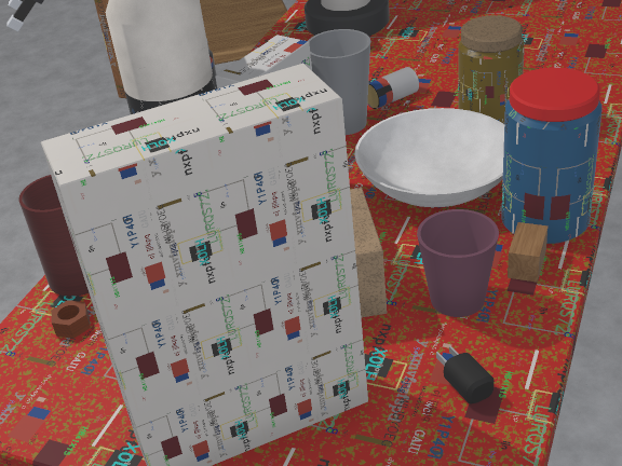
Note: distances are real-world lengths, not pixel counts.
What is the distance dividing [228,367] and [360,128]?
0.495 meters

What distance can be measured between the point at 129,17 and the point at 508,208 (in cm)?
39.6

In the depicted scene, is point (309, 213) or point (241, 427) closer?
point (309, 213)

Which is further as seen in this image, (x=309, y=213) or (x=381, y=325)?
(x=381, y=325)

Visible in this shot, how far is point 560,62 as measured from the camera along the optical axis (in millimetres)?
1170

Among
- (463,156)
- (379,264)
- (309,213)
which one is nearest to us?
(309,213)

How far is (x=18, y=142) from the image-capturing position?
2.842 metres

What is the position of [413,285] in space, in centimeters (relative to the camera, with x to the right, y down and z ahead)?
(9.5, 4.9, 85.1)

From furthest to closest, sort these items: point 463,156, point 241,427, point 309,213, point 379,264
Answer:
point 463,156
point 379,264
point 241,427
point 309,213

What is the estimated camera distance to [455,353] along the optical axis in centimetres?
75.4

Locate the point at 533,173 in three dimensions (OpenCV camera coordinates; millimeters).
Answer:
(201, -54, 831)

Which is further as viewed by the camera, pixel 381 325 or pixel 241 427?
pixel 381 325

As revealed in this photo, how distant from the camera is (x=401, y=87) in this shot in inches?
43.83

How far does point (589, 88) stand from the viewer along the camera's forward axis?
810mm

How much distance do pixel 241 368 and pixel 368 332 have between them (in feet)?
0.581

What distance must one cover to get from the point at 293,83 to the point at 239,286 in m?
0.141

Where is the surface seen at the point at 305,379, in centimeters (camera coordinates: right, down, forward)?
(-0.5, 11.2, 69.4)

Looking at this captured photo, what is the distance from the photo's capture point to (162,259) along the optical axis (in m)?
0.581

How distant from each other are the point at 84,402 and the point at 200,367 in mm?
177

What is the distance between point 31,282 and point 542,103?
1.734m

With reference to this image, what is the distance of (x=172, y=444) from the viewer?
672 millimetres

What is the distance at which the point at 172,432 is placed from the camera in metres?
0.665

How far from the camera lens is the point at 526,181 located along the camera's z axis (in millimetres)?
842
